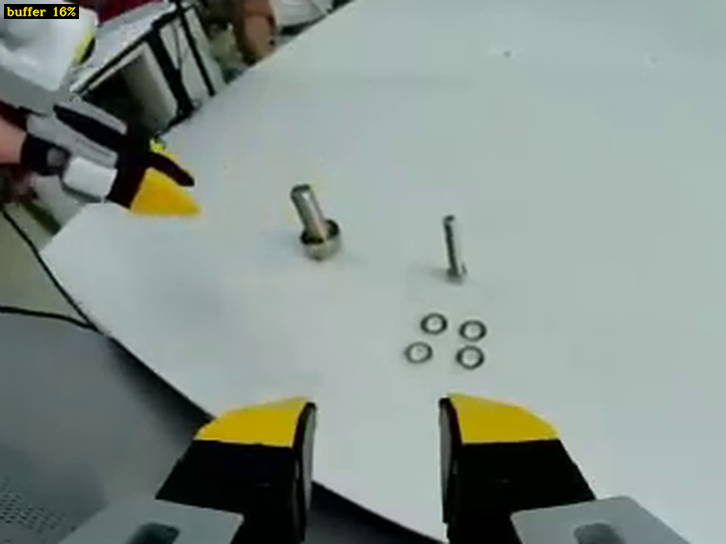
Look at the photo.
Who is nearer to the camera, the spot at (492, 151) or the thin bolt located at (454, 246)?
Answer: thin bolt located at (454, 246)
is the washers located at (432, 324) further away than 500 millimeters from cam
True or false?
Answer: False.
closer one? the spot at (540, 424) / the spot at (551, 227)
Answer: spot at (540, 424)
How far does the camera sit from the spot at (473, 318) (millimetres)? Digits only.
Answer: 316
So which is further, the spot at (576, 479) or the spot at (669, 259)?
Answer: spot at (669, 259)
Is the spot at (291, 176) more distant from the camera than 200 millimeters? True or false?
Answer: True.
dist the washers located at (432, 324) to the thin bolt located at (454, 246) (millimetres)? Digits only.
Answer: 58
